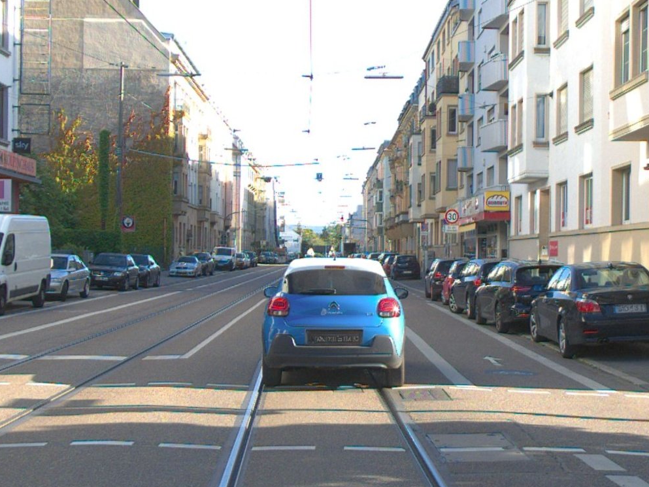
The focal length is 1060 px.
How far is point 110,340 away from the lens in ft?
62.7

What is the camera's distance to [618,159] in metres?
28.5

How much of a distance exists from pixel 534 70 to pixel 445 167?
1053 inches

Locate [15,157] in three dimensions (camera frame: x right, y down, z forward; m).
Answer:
(-11.17, -2.95, 38.81)

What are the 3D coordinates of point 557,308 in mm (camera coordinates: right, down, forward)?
(3692, 993, 16602)

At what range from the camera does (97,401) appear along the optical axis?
437 inches

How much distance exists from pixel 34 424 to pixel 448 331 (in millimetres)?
12880

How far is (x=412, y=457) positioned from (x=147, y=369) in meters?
6.72

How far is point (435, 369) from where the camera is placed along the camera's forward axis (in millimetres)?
14414

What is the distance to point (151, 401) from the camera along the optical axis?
432 inches

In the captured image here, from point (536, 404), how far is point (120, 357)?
706 centimetres

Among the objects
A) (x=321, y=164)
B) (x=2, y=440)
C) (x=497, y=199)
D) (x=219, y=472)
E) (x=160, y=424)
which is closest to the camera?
(x=219, y=472)

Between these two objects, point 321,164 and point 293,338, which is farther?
point 321,164

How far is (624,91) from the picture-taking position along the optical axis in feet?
79.8

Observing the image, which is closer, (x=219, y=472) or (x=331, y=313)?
(x=219, y=472)

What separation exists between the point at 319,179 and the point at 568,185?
26189 millimetres

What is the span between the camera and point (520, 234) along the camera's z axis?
44451 mm

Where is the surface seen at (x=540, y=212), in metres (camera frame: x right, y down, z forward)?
(8.08, -1.12, 39.10)

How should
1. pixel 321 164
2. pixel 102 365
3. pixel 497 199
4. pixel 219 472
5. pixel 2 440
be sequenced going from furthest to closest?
pixel 321 164
pixel 497 199
pixel 102 365
pixel 2 440
pixel 219 472

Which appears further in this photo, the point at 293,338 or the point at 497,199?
the point at 497,199

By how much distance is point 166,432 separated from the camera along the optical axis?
9.06m

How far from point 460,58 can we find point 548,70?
20.3 meters

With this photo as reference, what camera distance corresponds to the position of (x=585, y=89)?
108 feet
